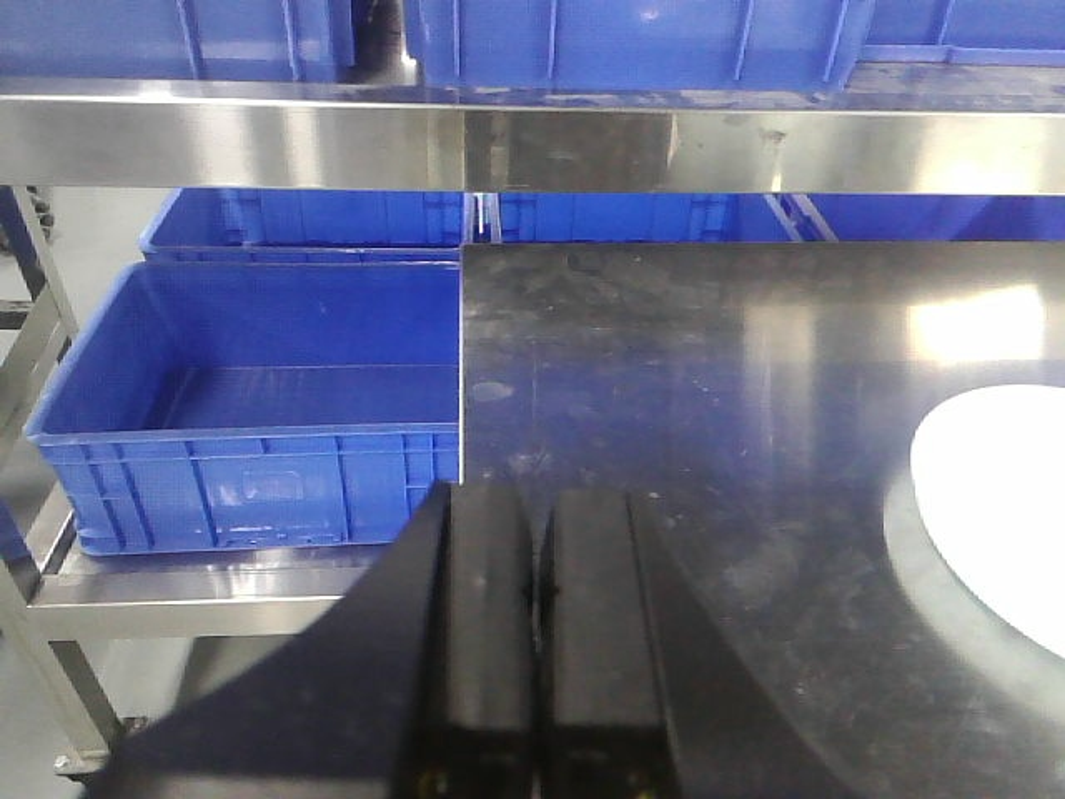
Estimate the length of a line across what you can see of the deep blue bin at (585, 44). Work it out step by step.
Real span ≈ 30.8 cm
Edges: (410, 44), (862, 44)
Span in pixels = 862 - 410 = 452 px
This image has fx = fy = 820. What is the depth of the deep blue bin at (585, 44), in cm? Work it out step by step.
Distance from the camera = focal length × real span / span in pixels = 820 × 30.8 / 452 = 55.9 cm
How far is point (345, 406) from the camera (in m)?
1.071
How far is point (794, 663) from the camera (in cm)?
33.1
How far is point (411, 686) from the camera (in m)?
0.070
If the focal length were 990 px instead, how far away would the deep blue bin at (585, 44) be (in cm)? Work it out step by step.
Distance from the camera = focal length × real span / span in pixels = 990 × 30.8 / 452 = 67.5 cm
